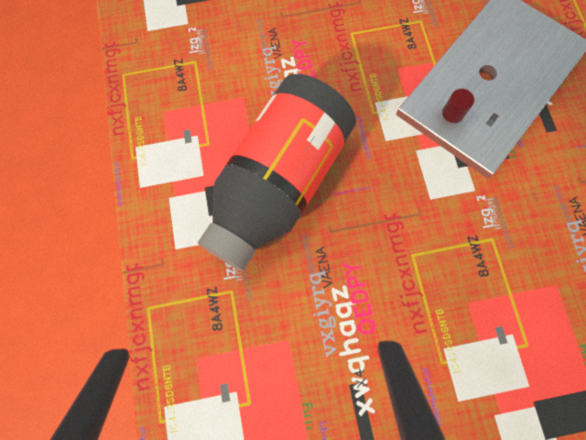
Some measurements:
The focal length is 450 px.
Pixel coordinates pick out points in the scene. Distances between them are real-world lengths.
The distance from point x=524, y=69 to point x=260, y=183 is 20.0 cm.
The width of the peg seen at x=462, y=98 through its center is 1.4 cm.
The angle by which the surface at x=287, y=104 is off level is 20 degrees.
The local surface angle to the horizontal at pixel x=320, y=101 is 14 degrees.
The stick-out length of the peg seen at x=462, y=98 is 1.7 cm.
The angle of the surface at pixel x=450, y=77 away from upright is 90 degrees.
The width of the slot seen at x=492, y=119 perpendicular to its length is 0.4 cm.
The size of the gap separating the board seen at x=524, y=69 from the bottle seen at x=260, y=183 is 3.8 cm.
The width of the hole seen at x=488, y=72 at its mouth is 1.2 cm.
